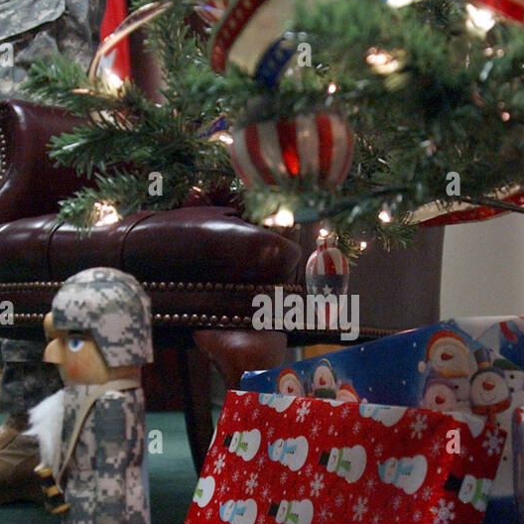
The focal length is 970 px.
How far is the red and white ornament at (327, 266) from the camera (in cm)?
142.2
